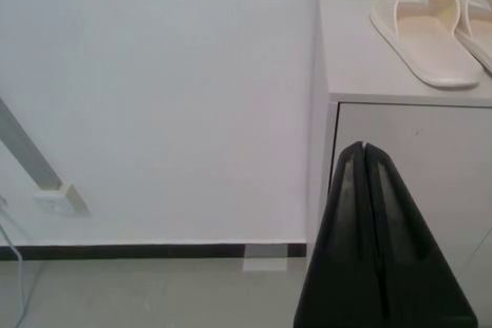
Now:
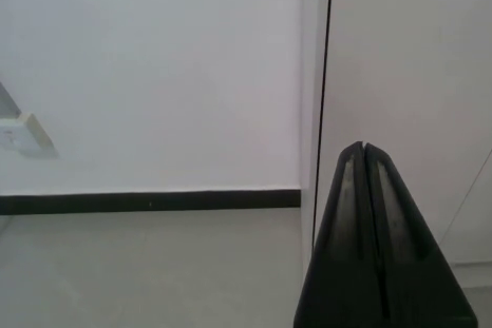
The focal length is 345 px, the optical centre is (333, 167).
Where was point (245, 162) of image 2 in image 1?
[256, 222]
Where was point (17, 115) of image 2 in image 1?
[58, 186]
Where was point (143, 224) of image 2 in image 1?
[162, 270]
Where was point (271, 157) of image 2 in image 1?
[280, 219]
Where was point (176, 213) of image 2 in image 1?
[192, 260]
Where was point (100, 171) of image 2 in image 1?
[127, 227]
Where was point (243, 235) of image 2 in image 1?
[252, 284]
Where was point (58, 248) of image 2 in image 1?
[88, 292]
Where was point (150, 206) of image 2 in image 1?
[169, 254]
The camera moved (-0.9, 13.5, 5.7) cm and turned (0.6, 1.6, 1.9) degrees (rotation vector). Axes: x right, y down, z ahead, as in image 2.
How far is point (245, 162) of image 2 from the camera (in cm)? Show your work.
Same point in image 1: (256, 222)
Lens distortion: small
Without the rotation = (256, 222) rotated by (-0.6, -1.6, -1.9) degrees = (248, 229)
Disparity in y = 229 - 162 = 67 px
Pixels from centre = 229 - 167 = 62 px
Depth = (focal length * move down - pixels from centre * move ahead) / disparity = (345 * 13.5 - 62 * 5.7) / 67 = (4657.5 - 353.4) / 67 = 4304.1 / 67 = 64.2 cm
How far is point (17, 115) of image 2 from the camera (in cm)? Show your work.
Same point in image 1: (58, 186)
Lens distortion: small
Without the rotation = (58, 186) rotated by (-0.6, -1.6, -1.9) degrees = (43, 200)
Disparity in y = 200 - 115 = 85 px
Pixels from centre = 200 - 167 = 33 px
Depth = (focal length * move down - pixels from centre * move ahead) / disparity = (345 * 13.5 - 33 * 5.7) / 85 = (4657.5 - 188.1) / 85 = 4469.4 / 85 = 52.6 cm
